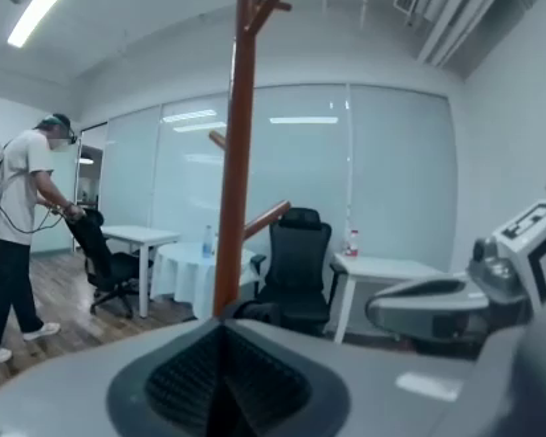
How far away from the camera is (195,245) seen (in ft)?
5.647

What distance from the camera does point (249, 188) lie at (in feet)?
6.638

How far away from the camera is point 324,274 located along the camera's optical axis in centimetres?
191.1

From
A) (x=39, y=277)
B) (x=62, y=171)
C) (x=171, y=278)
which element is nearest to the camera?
(x=171, y=278)

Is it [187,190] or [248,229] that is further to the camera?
[187,190]

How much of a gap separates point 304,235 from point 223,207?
1.566 m

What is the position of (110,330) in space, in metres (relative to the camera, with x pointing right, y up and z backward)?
(-1.271, -0.945, -1.138)

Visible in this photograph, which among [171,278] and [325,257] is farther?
[325,257]

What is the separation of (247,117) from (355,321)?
6.841 ft

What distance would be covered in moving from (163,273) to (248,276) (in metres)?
0.582

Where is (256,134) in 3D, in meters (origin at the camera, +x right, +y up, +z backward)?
(-0.145, 0.878, -2.016)

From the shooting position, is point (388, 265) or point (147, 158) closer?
point (388, 265)

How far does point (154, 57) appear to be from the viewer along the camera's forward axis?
2.159m

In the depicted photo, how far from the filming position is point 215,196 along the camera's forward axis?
204.9 centimetres

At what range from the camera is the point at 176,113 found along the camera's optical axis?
2.116 m

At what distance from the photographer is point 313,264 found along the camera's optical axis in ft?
5.654

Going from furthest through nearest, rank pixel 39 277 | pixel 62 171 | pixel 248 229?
1. pixel 62 171
2. pixel 39 277
3. pixel 248 229

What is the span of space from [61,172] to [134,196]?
6.161 feet

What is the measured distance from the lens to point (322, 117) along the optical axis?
1944 mm

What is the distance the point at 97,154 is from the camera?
8.400 feet

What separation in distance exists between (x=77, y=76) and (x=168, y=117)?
8.336 feet

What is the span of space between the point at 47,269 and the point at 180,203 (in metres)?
2.333

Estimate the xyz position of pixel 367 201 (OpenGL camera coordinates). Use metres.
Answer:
(0.892, 0.155, -1.894)
